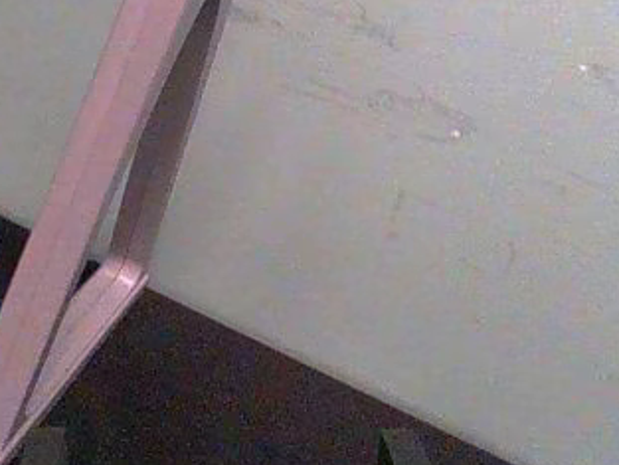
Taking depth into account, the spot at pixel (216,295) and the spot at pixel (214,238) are 3 cm apart.
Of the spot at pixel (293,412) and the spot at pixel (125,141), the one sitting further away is the spot at pixel (293,412).
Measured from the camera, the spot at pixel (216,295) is 44 cm away.
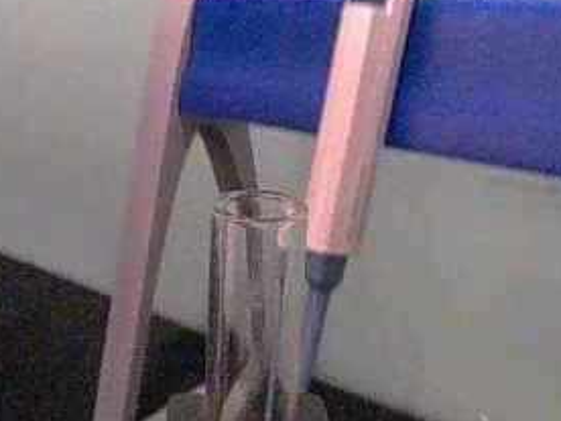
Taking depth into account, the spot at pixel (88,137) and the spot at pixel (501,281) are 35 cm apart.
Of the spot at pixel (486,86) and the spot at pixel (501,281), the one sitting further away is the spot at pixel (501,281).
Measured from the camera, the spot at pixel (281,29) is 37 cm away.
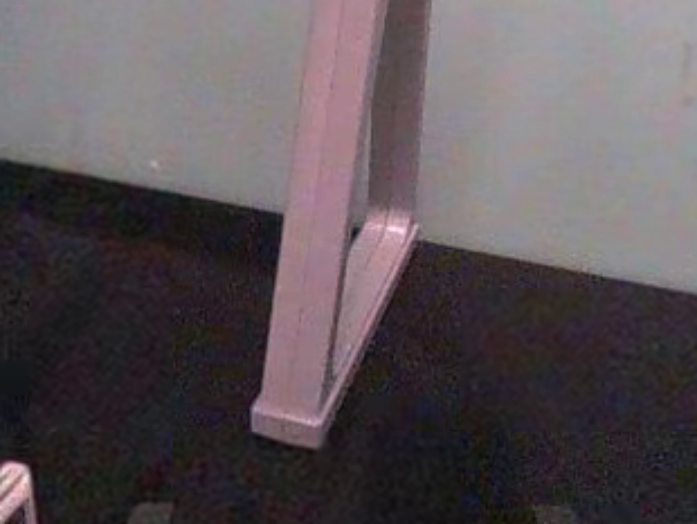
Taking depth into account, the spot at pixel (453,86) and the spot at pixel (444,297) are 10 cm apart.
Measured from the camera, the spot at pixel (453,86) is 42 cm away.
